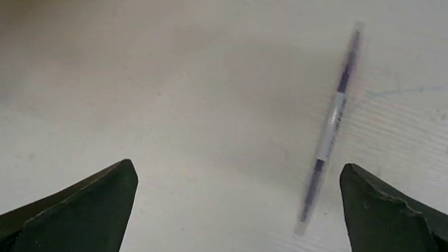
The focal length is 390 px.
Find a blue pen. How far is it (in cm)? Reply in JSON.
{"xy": [333, 123], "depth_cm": 26.9}
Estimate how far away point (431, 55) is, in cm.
25.8
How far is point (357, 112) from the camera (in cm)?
26.8
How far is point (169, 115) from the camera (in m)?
0.310
